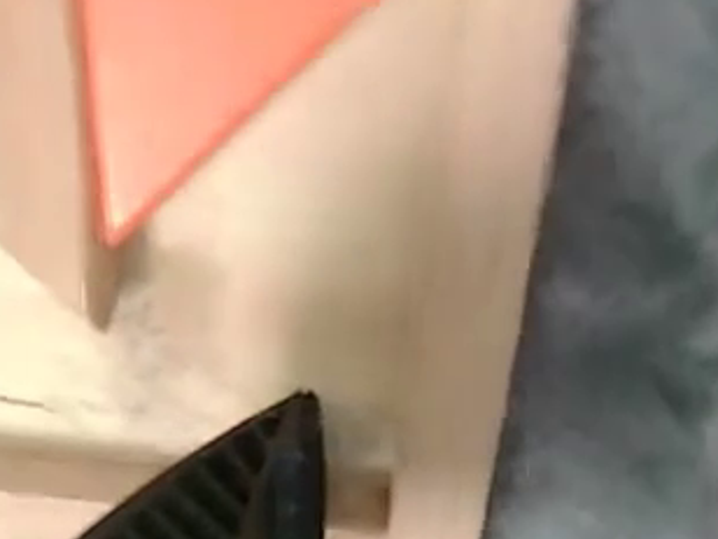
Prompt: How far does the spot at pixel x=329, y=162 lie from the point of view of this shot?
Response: 4.4 inches

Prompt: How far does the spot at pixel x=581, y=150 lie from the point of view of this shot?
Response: 4.2 inches

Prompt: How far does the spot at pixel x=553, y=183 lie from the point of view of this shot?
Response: 4.2 inches

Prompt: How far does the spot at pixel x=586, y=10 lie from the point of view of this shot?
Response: 4.0 inches

